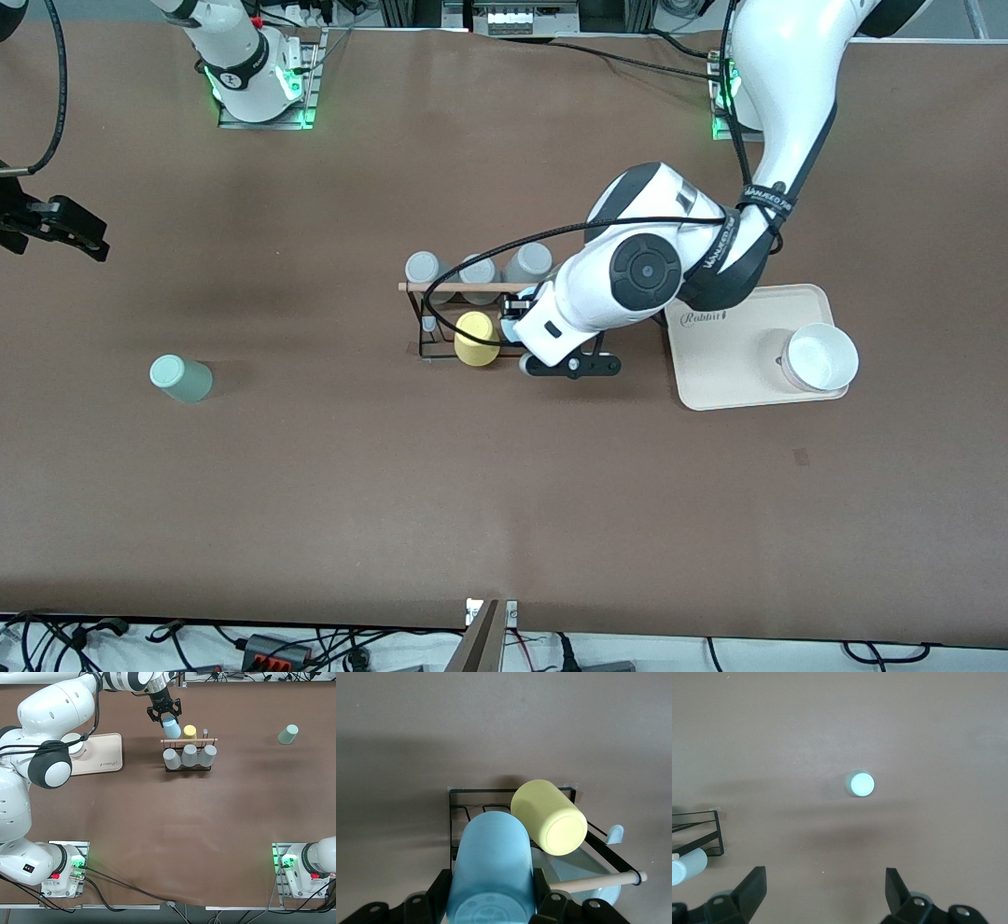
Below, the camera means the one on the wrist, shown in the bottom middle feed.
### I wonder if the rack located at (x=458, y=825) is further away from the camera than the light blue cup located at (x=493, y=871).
yes

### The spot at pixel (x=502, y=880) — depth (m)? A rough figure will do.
I'd estimate 0.12 m.

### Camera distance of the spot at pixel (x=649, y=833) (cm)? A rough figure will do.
Estimated at 50 cm.

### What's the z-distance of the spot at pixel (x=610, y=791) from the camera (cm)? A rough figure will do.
Somewhere near 42 cm.

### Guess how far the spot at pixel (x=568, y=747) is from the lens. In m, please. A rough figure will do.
The spot at pixel (x=568, y=747) sits about 0.36 m away.

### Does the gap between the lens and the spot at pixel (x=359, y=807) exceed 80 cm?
no

